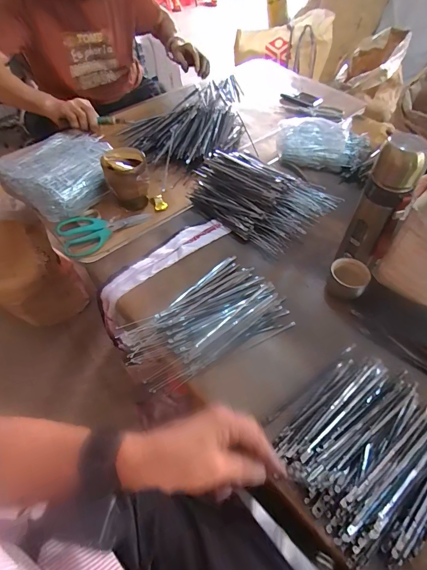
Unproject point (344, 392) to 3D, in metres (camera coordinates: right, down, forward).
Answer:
(0.180, 0.148, 0.443)

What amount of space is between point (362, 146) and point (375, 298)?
437 mm

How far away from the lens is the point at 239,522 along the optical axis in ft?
1.18

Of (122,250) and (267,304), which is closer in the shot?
(267,304)

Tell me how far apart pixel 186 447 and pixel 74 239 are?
1.675 ft

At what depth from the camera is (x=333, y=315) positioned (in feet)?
1.81

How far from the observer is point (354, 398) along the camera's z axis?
435 millimetres

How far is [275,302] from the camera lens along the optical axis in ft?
1.82

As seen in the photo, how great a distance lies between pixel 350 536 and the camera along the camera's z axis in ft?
1.14

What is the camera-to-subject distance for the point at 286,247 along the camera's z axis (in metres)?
0.63

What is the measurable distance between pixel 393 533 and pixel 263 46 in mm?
1738

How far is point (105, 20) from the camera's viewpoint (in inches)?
37.55

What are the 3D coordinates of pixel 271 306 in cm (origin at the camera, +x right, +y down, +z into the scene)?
(9.9, 3.7, 55.0)

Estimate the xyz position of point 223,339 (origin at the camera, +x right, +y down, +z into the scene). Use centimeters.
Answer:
(1.5, 8.6, 51.3)

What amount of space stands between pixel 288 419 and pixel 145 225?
1.558 feet

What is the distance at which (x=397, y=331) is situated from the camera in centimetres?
52.2

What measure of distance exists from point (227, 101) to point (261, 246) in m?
0.63

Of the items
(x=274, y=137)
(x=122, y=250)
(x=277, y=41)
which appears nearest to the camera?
(x=122, y=250)

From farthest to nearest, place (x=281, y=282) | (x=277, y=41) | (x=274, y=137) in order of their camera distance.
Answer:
(x=277, y=41) > (x=274, y=137) > (x=281, y=282)

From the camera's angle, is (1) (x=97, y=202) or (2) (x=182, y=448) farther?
(1) (x=97, y=202)

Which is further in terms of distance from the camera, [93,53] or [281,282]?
[93,53]

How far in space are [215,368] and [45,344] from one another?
103.4 cm

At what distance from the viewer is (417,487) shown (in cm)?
37.6
